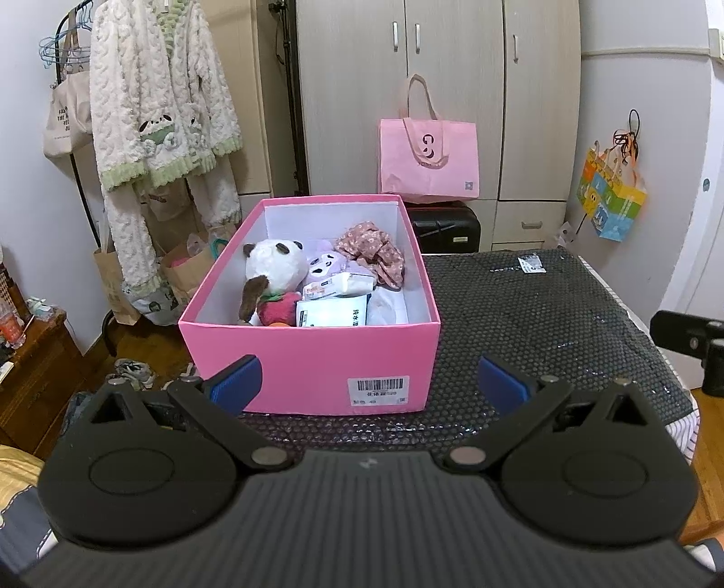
Of the pink box at (312, 362) and the black bubble-wrap mat at (521, 317), the lower depth value goes to the pink box.
The depth of pixel (612, 388) is 7.4 centimetres.
The pink box at (312, 362) lies at a distance from the fluffy robe at (159, 113) of about 84.7 centimetres.
Looking at the floral cloth at (373, 251) and the white panda plush at (274, 267), the one further back is the floral cloth.
